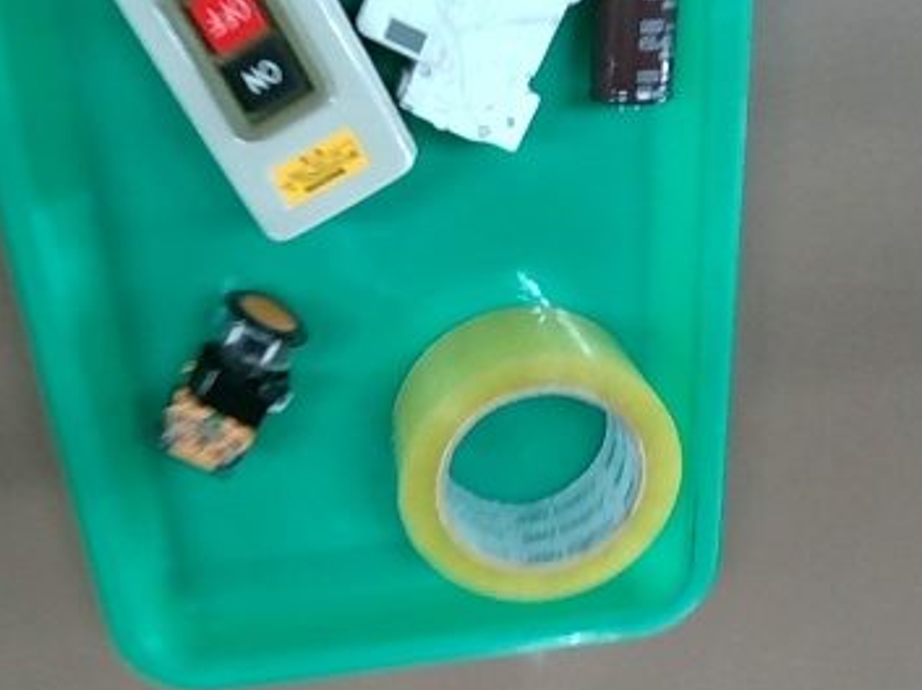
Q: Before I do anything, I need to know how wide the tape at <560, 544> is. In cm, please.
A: 11 centimetres
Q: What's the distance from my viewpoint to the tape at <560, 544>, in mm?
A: 417 millimetres
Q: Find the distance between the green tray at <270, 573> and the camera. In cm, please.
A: 45 centimetres
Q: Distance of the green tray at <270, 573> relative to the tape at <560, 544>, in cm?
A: 13 centimetres
